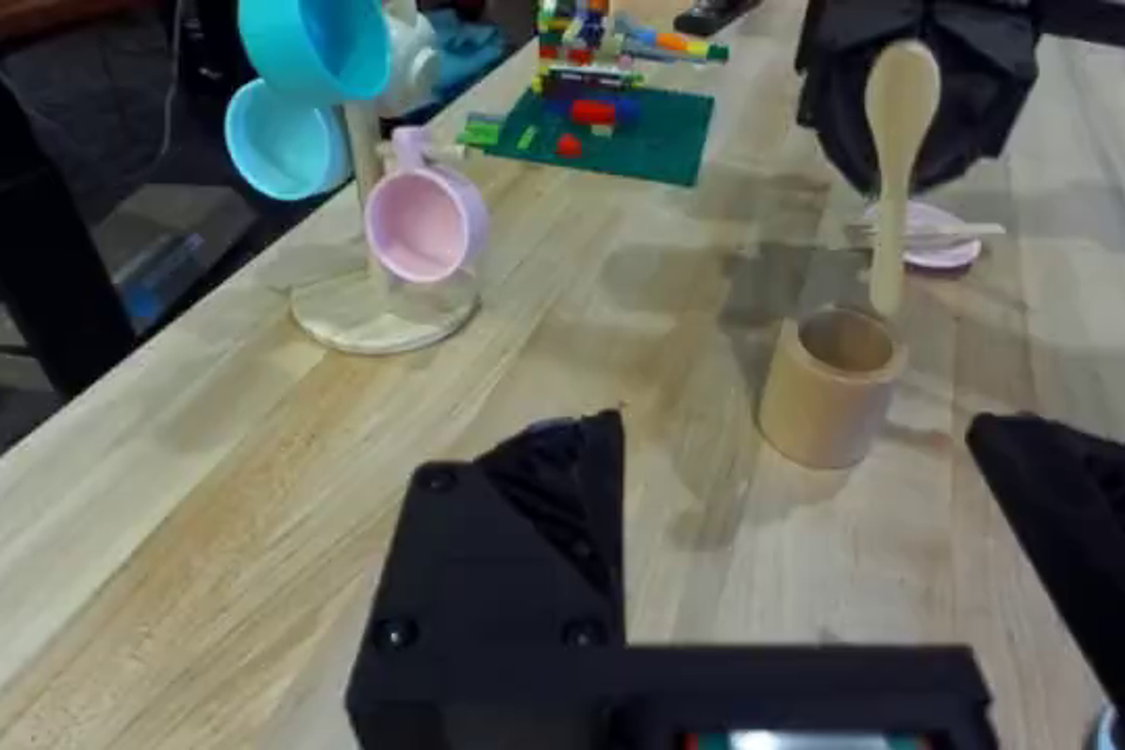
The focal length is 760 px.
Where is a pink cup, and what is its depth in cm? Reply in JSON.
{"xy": [426, 219], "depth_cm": 37.8}
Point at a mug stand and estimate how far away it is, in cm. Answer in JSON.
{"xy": [365, 313], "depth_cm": 41.0}
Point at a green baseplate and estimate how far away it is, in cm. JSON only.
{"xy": [653, 148], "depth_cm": 59.3}
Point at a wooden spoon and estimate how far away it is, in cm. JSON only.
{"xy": [903, 94], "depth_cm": 24.8}
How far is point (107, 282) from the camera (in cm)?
123.4
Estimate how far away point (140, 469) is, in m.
0.334
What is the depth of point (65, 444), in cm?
34.1
